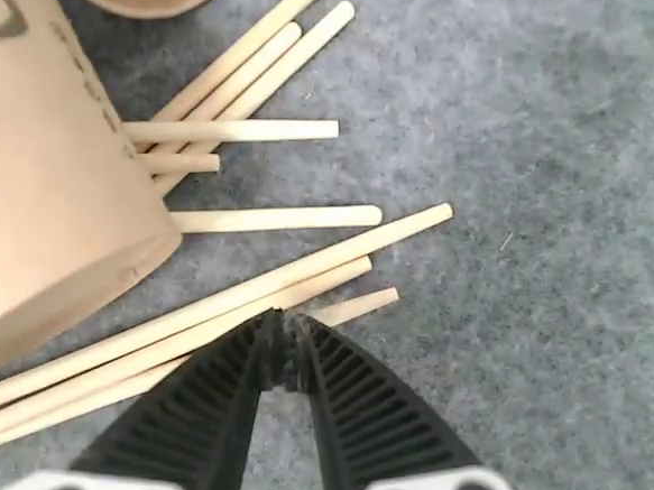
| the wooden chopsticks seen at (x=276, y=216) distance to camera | 136 mm. |
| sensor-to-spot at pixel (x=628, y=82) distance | 140 mm. |
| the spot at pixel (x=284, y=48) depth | 142 mm. |
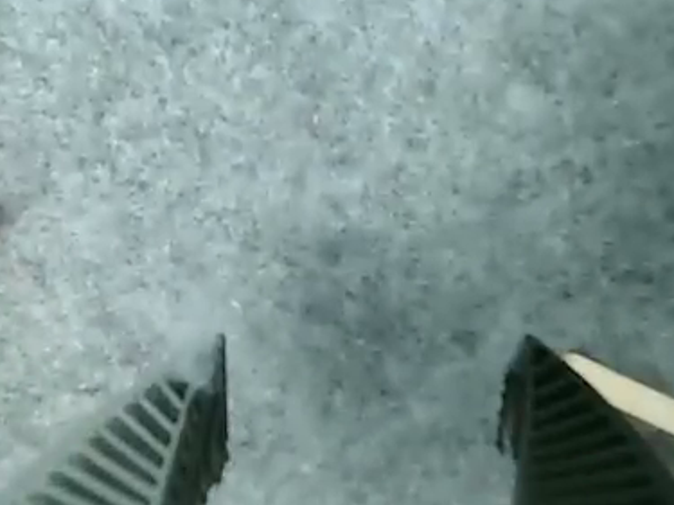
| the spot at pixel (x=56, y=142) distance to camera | 135 mm. |
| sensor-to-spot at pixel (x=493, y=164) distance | 138 mm. |
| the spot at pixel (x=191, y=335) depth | 144 mm. |
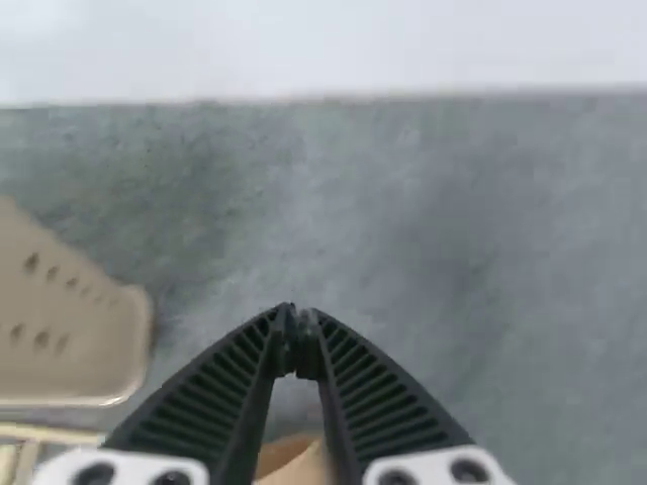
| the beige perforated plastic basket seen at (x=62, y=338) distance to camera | 189 mm. |
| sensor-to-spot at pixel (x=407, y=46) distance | 311 mm. |
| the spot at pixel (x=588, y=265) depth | 314 mm. |
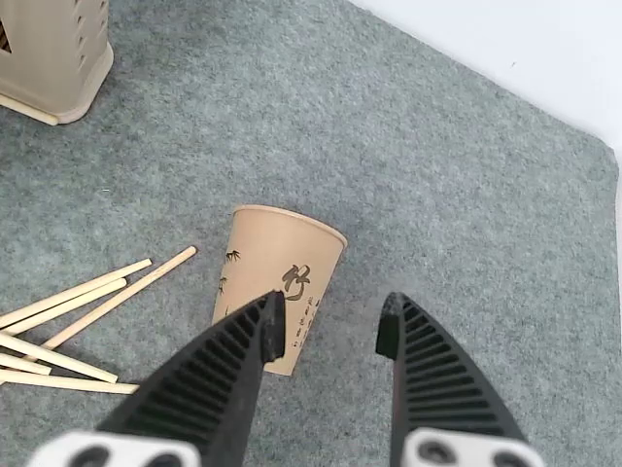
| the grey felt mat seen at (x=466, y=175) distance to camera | 411 mm. |
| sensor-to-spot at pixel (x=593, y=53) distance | 412 mm. |
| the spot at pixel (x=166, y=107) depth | 306 mm. |
